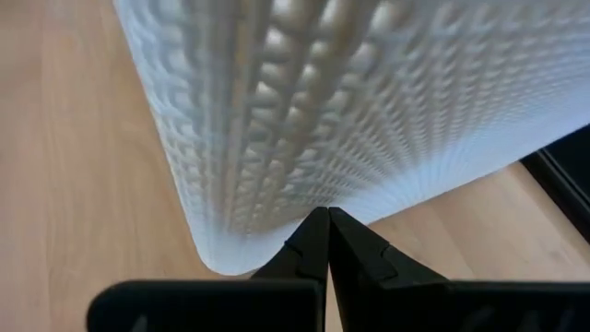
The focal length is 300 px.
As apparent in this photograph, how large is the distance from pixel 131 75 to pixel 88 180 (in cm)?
10.3

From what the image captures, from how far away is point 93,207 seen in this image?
0.622 feet

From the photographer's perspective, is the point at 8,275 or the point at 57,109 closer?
the point at 8,275

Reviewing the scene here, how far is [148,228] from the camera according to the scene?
0.632 feet

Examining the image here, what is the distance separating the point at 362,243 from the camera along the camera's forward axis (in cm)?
7.3

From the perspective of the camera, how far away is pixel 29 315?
0.506ft

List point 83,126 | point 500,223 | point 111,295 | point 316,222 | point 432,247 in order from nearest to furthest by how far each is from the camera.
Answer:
point 111,295
point 316,222
point 83,126
point 432,247
point 500,223

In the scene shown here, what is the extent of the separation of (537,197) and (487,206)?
8.0cm

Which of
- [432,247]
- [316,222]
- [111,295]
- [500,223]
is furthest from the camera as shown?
[500,223]

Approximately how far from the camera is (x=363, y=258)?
0.065m

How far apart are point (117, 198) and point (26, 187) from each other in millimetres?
52

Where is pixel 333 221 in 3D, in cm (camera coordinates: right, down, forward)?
(1.1, 1.6, 8.8)

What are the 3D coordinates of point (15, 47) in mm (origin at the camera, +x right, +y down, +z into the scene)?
(-224, -95, 236)

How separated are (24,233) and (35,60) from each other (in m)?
0.147

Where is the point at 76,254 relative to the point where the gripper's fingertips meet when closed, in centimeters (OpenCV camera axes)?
(-14.0, 3.3, 6.4)

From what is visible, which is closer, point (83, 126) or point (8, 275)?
point (8, 275)

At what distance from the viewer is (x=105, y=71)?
0.248 m

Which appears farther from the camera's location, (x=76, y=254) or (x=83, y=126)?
(x=83, y=126)

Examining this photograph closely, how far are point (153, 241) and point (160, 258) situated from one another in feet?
0.041

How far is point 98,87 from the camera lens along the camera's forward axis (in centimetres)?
23.8

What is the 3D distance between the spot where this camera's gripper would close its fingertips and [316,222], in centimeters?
2.2

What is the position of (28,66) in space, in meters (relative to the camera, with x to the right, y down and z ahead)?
(-0.209, -0.078, 0.230)

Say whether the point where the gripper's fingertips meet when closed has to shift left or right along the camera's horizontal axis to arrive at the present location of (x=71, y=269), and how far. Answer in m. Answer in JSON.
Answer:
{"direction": "left", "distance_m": 0.140}

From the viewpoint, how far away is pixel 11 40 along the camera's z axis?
23.8 centimetres

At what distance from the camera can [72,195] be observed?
0.189 m

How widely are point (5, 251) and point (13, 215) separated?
0.022m

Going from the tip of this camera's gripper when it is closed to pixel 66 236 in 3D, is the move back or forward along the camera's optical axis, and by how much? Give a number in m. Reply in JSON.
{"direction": "forward", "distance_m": 0.068}
